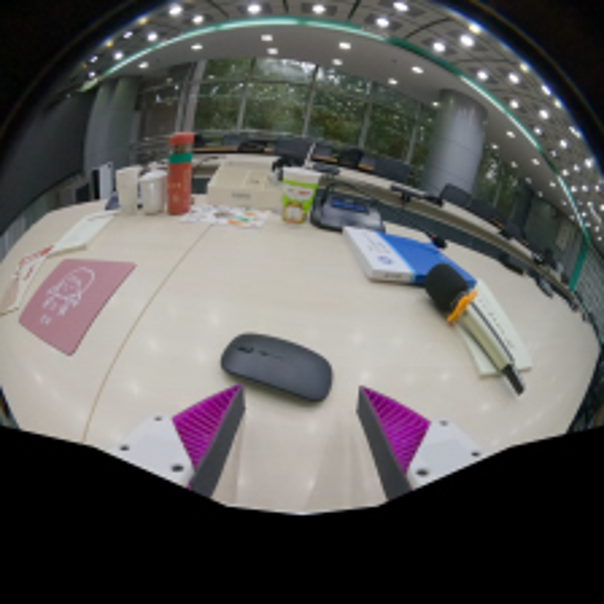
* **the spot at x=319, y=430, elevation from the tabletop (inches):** 0.0
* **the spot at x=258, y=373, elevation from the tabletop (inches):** 0.8
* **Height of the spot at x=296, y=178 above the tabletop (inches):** 4.7
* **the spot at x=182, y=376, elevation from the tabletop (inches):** 0.0
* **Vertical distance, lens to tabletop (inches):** 8.0
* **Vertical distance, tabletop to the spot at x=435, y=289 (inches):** 1.5
